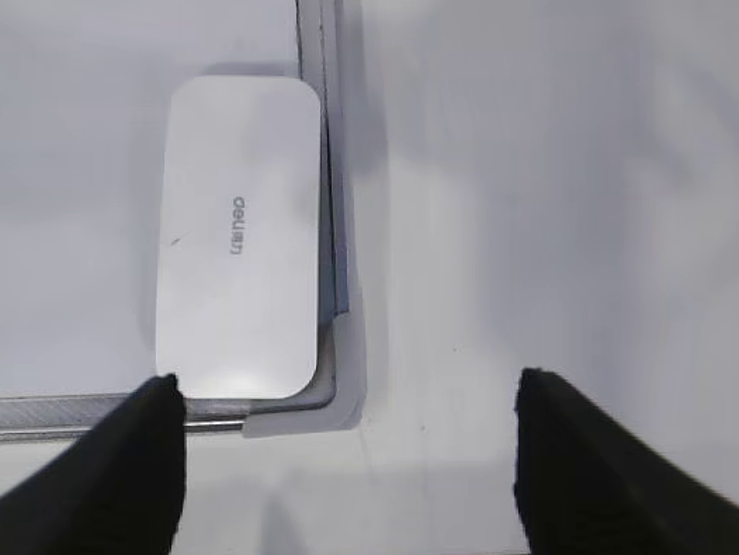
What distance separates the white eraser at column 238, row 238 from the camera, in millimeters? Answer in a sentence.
The distance between the lens and the white eraser at column 238, row 238 is 259 mm.

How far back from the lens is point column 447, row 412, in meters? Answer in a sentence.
Point column 447, row 412 has a depth from the camera of 0.281 m.

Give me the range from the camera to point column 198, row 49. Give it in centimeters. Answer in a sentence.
The depth of point column 198, row 49 is 29.3 cm.

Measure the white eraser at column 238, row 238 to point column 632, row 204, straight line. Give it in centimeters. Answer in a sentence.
The distance from the white eraser at column 238, row 238 to point column 632, row 204 is 16.7 cm.

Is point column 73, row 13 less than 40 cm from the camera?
Yes

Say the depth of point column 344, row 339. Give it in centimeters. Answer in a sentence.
The estimated depth of point column 344, row 339 from the camera is 27.2 cm.

